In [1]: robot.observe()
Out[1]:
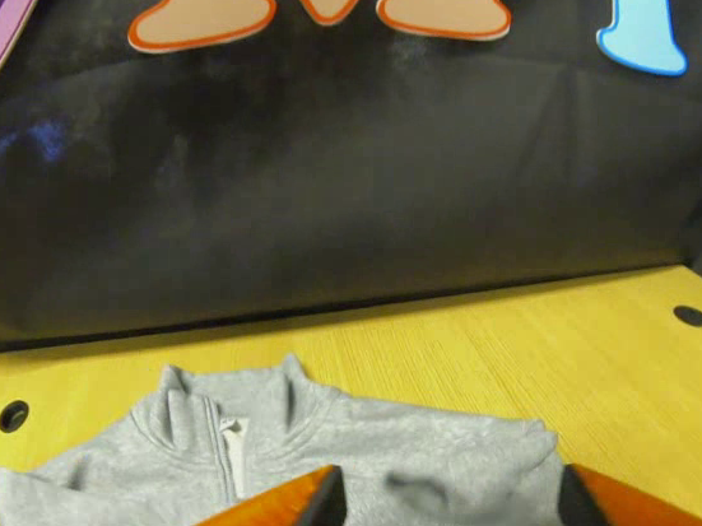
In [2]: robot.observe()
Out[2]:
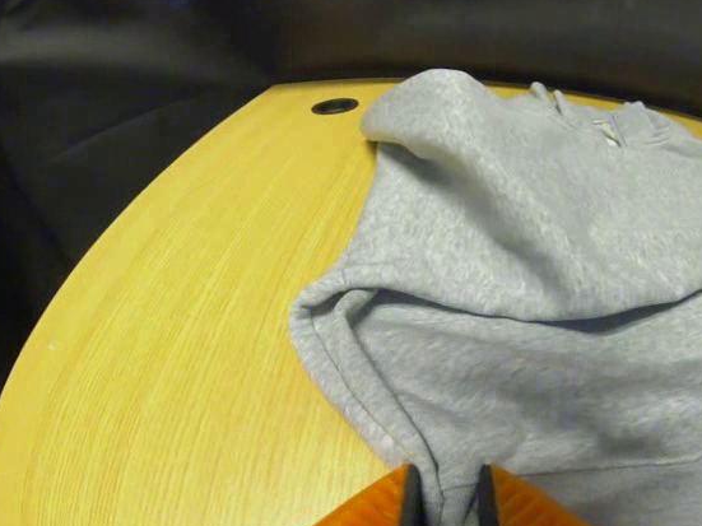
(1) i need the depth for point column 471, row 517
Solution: 10.6 centimetres.
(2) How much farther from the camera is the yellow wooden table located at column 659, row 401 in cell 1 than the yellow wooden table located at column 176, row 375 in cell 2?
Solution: 8.5 centimetres.
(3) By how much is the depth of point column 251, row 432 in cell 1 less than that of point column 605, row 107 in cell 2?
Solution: 12.4 centimetres.
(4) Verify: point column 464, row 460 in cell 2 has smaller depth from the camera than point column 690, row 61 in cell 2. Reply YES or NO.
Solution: YES.
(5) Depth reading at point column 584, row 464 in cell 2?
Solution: 11.4 centimetres.
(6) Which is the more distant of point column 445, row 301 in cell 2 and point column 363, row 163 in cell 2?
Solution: Point column 363, row 163 in cell 2.
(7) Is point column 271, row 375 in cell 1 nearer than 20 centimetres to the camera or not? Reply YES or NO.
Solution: NO.
